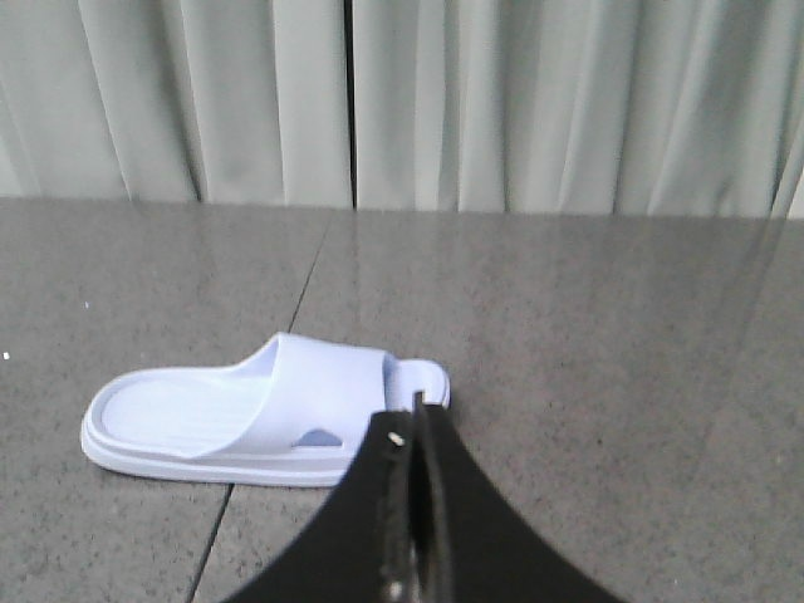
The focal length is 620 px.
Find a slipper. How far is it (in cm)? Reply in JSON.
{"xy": [278, 417], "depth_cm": 37.2}
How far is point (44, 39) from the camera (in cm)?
70.8
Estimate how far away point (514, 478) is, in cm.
39.4
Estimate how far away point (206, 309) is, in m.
0.565
